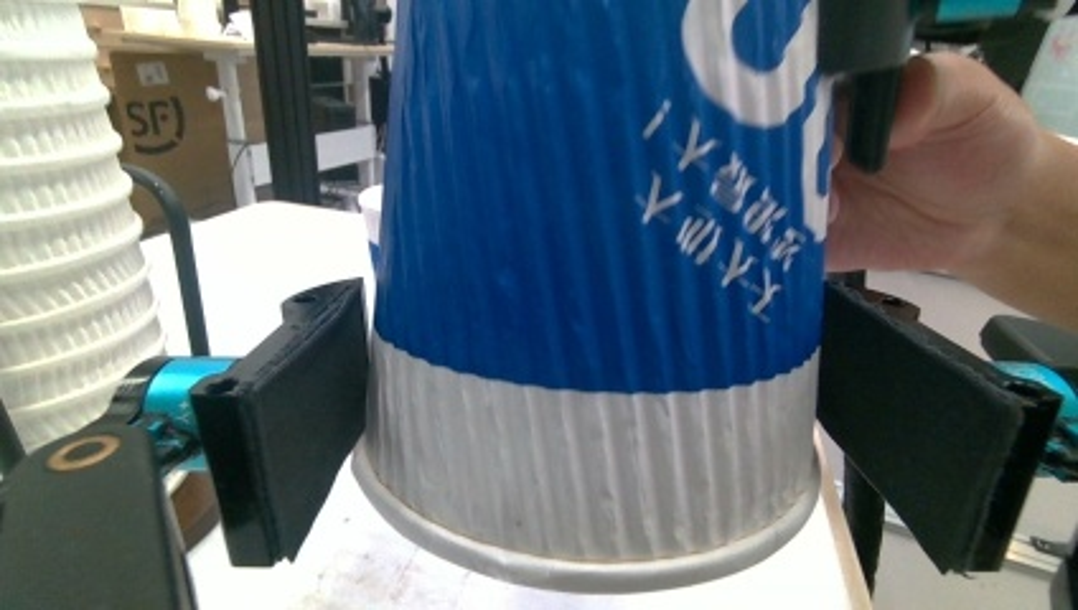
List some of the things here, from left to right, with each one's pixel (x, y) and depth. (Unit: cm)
1. white ribbed lamp: [77, 303], 16.6 cm
2. brown cardboard box: [163, 115], 213.9 cm

